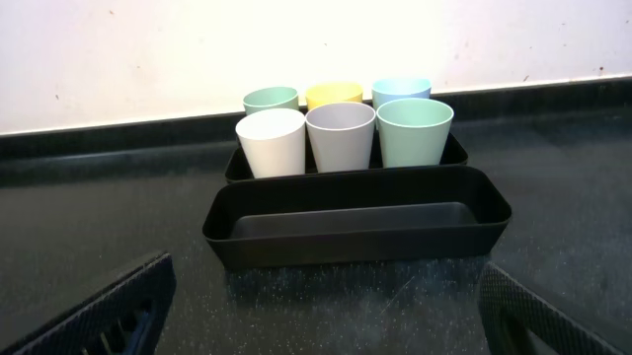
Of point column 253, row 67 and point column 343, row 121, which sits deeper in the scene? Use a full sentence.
Ranking point column 253, row 67 and point column 343, row 121 by depth, the farther comes out as point column 253, row 67.
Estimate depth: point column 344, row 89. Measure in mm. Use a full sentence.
Looking through the camera, point column 344, row 89 is about 413 millimeters away.
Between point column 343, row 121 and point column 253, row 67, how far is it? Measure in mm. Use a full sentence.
The segment joining point column 253, row 67 and point column 343, row 121 has a length of 180 millimeters.
